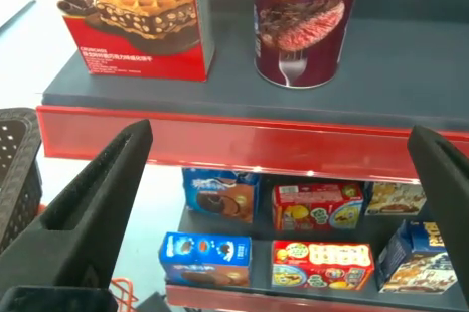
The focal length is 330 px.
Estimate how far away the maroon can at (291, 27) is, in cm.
21.0
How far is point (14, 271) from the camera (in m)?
0.069
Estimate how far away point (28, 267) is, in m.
0.070
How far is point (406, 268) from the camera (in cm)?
43.7
